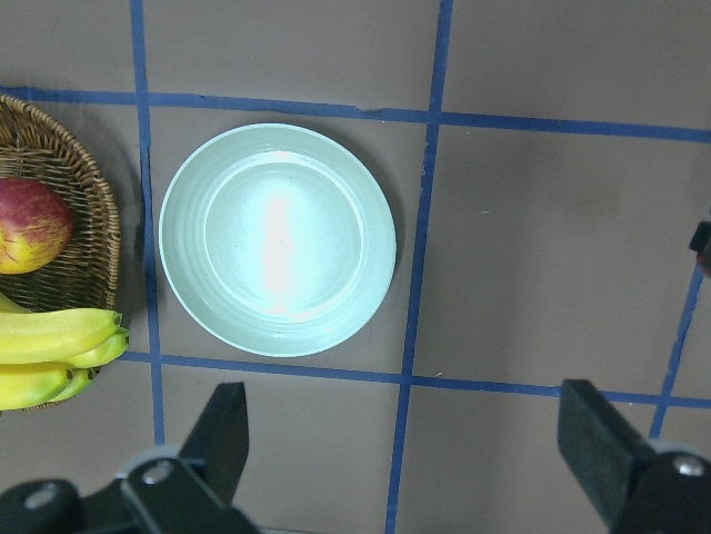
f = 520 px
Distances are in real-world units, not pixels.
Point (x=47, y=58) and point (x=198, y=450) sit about 17.0 inches from each other.
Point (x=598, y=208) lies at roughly 17.0 inches from the camera.
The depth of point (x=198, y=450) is 4.3 inches.
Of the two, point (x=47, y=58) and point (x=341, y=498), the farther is point (x=341, y=498).
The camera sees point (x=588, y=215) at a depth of 17.0 inches.
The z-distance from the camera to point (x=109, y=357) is 16.5 inches.
